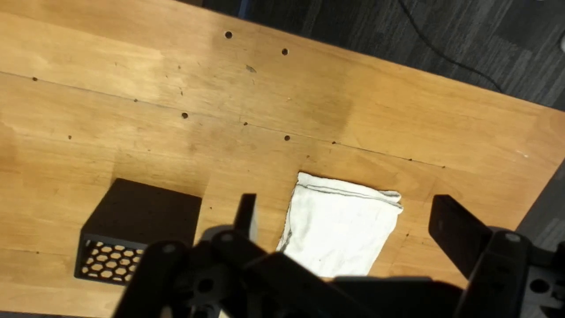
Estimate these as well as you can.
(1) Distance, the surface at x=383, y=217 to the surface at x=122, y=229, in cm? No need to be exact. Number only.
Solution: 43
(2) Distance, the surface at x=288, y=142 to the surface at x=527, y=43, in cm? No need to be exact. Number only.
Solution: 148
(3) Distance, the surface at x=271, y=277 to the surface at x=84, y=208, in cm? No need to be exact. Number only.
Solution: 55
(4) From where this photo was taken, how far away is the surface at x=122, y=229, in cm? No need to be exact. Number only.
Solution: 41
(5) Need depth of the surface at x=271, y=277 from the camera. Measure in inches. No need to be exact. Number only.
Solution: 3
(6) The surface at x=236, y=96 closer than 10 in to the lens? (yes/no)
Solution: no
